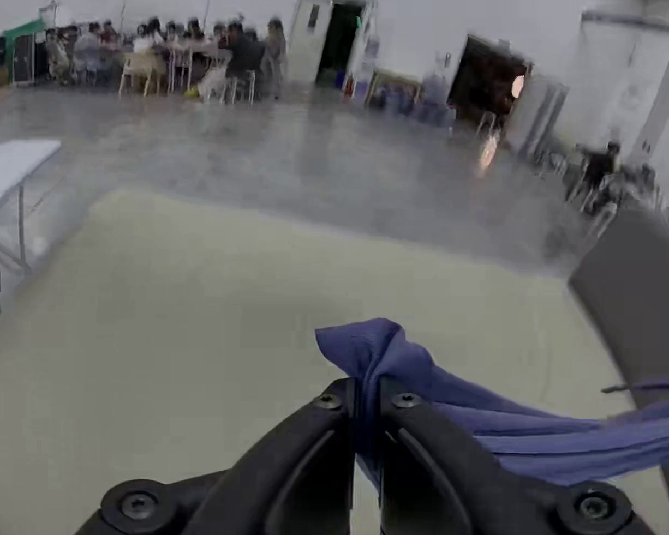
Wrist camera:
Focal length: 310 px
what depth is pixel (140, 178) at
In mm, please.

2012 millimetres

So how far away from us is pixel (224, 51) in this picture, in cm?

330.2 centimetres

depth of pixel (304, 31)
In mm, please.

4966 millimetres

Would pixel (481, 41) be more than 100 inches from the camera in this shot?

yes

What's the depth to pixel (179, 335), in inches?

25.7 inches

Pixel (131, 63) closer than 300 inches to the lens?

yes

